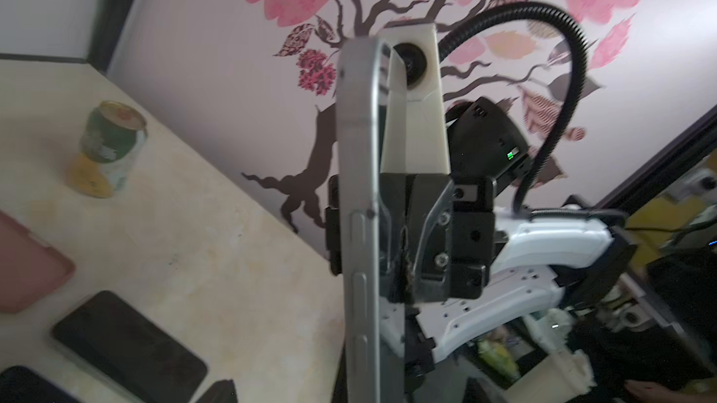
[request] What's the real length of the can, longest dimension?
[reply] 12.4 cm
